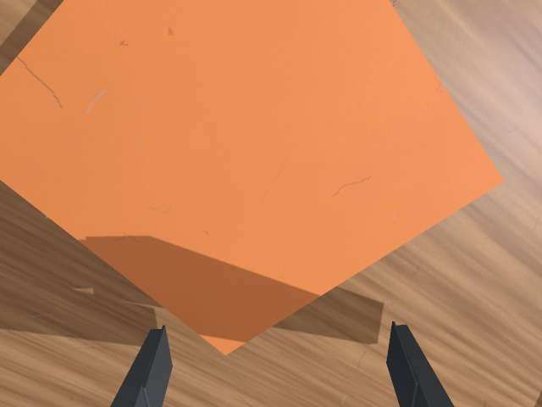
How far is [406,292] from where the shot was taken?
0.368 feet

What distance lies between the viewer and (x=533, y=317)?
117 mm

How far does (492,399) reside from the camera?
134 millimetres

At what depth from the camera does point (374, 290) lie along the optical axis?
11.2 cm

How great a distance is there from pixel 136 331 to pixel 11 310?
3.5 cm

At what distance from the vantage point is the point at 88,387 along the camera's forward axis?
13.1 cm

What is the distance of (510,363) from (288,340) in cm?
6.9

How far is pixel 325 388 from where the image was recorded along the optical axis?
13.1 centimetres

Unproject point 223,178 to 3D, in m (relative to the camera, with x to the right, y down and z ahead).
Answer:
(-0.010, -0.005, 0.088)

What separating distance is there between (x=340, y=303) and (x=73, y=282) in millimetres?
73

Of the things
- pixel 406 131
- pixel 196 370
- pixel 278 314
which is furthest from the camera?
pixel 196 370

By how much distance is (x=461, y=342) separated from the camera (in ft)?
0.398

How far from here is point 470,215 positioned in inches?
3.96

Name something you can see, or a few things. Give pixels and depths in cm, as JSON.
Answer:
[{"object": "tile", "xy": [235, 147], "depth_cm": 8.5}]

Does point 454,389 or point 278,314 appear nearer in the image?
point 278,314

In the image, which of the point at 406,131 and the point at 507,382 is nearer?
the point at 406,131

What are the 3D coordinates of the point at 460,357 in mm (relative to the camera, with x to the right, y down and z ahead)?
(57, 47, 124)
